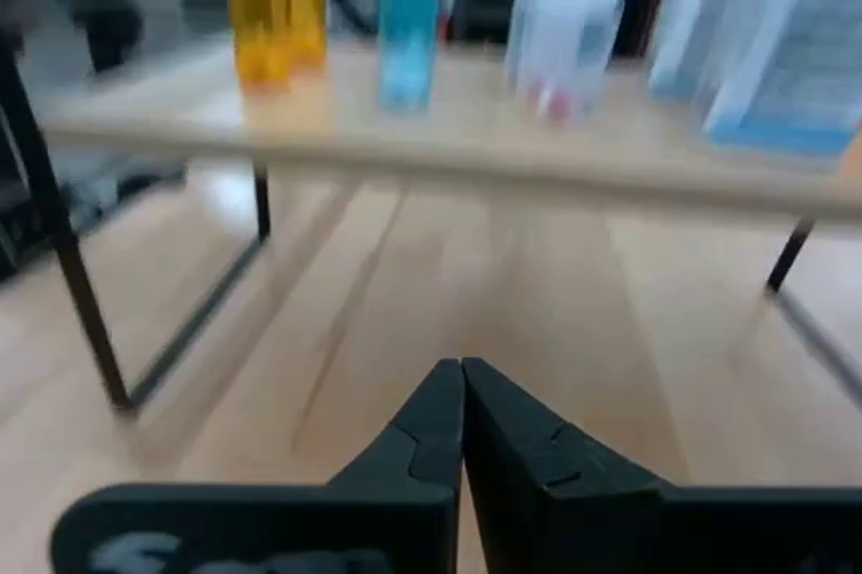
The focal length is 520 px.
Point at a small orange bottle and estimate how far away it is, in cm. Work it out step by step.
Pixel: (268, 34)
Opposite edges: (235, 45), (288, 42)
Apparent span = √((288 − 235)² + (45 − 42)²) = 53 px
True span ≈ 2.2 cm
Distance from the camera = focal length × true span ÷ apparent span = 520 × 2.2 ÷ 53 = 21.6 cm
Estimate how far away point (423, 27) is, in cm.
19.5
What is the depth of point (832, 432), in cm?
26.9
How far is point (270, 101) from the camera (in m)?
0.209
